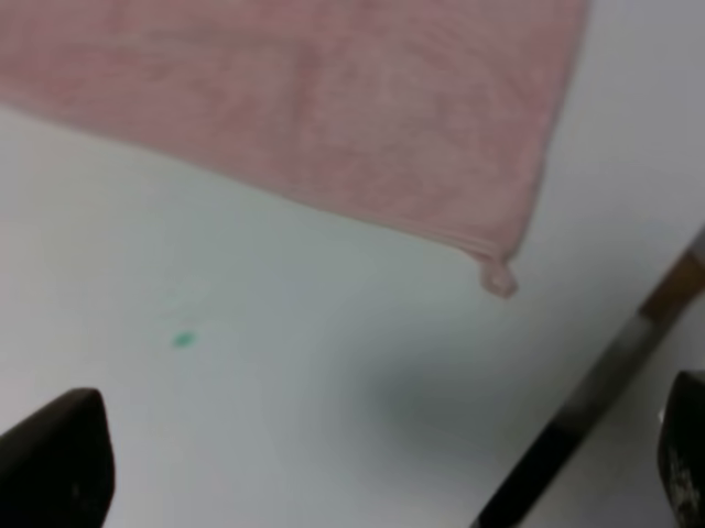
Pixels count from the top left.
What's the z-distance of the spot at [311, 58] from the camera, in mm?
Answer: Roughly 334 millimetres from the viewpoint.
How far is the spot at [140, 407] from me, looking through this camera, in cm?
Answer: 29.6 centimetres.
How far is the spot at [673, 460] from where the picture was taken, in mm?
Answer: About 118 millimetres.
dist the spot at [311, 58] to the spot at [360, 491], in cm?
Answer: 20.9 centimetres
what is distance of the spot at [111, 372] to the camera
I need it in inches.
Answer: The depth is 11.7 inches.
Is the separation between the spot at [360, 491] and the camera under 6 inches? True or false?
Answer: false
